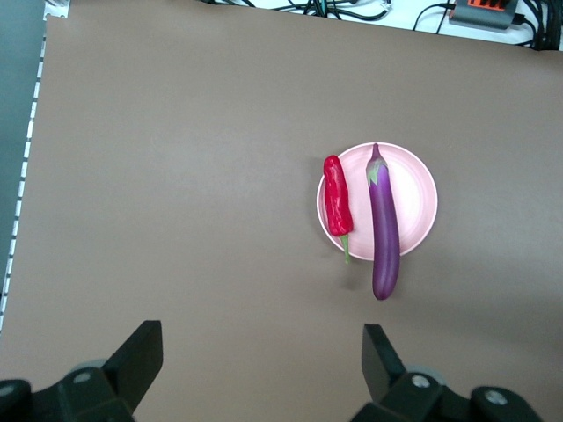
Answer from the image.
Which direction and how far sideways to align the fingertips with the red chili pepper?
4.0 inches to the right
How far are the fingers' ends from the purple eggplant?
16.4 inches
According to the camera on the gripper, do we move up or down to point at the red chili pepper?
Up
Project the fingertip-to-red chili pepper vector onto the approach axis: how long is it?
15.6 inches
